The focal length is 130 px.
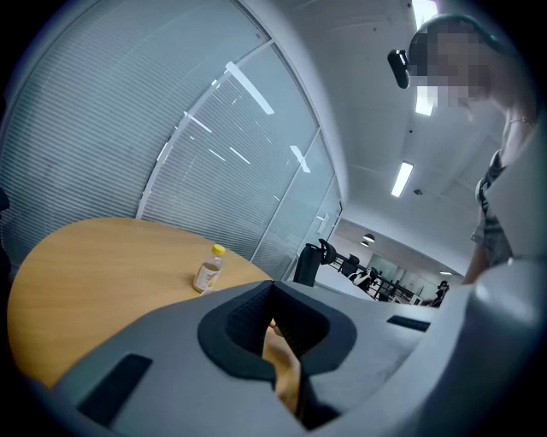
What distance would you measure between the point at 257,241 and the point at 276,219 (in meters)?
0.334

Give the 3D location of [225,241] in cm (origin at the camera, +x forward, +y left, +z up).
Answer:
(110.4, 42.3, -20.3)

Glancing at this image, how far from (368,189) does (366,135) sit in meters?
1.886

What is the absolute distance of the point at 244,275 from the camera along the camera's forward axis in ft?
2.121

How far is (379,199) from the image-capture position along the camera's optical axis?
135.32 inches

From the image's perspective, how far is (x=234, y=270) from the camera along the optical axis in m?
0.646

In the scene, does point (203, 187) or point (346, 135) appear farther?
point (346, 135)

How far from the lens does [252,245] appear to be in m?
1.379

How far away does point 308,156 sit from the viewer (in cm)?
148.4

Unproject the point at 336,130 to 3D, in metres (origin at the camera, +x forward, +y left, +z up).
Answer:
(1.710, -1.020, 1.435)

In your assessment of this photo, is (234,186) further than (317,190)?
No

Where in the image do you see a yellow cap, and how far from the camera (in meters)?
[219, 250], 0.387 meters

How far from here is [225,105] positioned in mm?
666

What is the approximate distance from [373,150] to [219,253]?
136.37 inches

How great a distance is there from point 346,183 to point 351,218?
4.309 ft

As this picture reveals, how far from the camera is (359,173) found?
10.227 feet

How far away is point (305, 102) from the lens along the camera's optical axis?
3.642 feet
